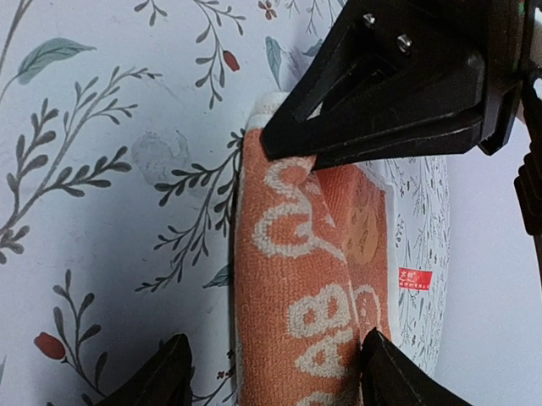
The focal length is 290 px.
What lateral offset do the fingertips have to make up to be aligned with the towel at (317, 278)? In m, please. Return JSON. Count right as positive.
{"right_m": 0.013}

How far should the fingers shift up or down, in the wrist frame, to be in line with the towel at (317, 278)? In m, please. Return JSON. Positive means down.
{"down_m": -0.025}

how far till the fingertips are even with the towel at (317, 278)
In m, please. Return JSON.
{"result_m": 0.010}

